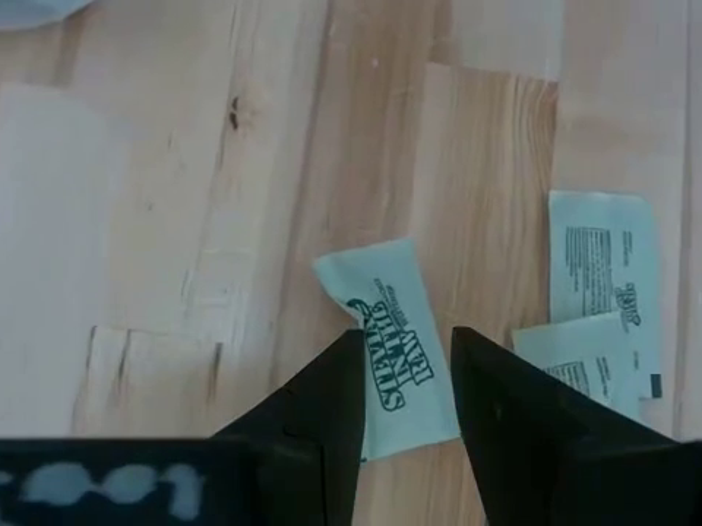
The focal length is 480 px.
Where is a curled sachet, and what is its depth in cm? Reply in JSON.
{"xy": [389, 351], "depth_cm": 13.4}
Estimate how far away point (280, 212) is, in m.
0.139
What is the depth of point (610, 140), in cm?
14.8
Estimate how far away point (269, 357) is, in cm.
13.4
